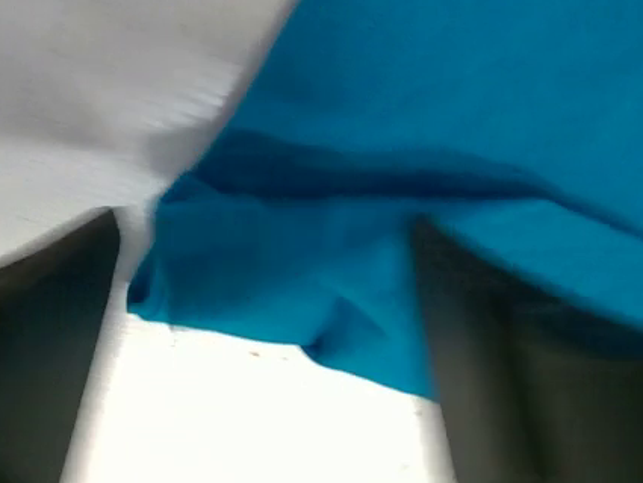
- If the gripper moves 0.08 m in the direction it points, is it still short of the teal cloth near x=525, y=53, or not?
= no
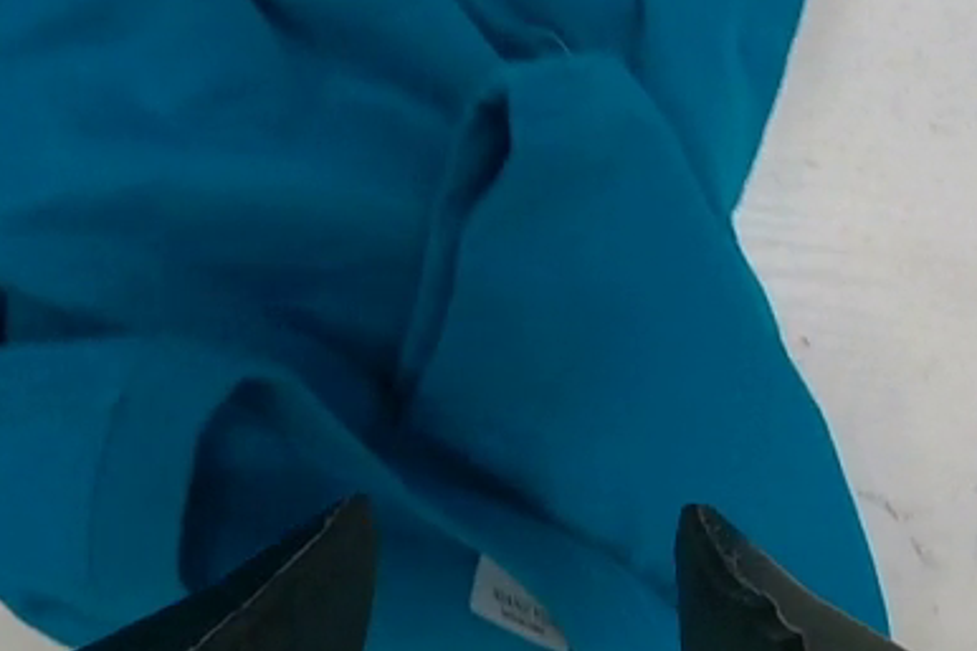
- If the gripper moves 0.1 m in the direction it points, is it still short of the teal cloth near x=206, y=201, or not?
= no
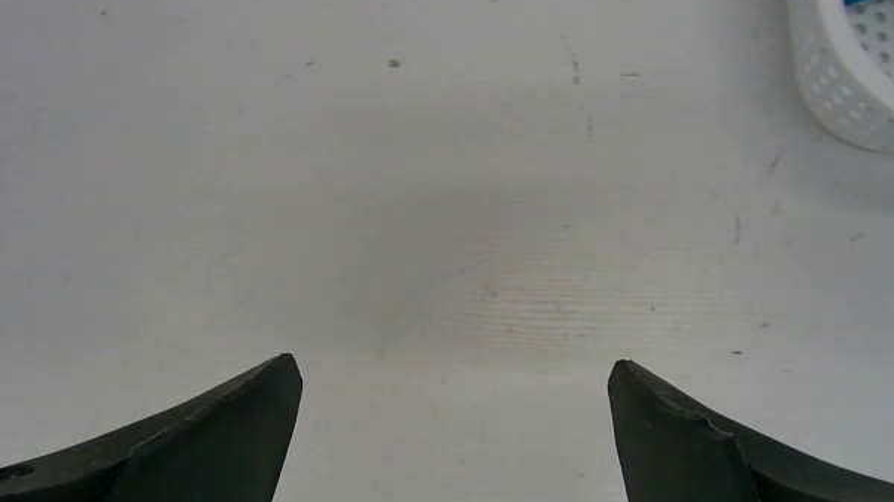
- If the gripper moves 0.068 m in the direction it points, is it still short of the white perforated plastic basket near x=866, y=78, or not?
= yes
